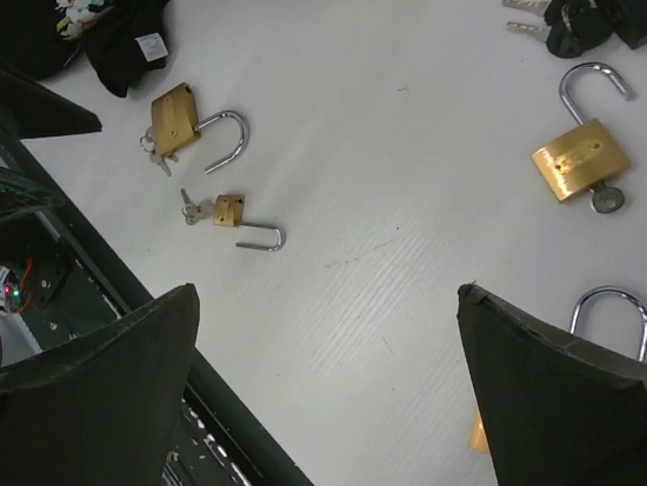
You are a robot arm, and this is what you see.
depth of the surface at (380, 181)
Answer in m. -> 0.381 m, roughly.
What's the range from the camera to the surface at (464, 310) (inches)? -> Somewhere near 5.6 in.
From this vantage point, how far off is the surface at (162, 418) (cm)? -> The surface at (162, 418) sits about 11.9 cm away.
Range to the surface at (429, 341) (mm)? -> The depth is 344 mm.
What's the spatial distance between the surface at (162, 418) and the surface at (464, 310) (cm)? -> Looks like 9.2 cm.
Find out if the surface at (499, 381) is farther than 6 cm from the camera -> yes
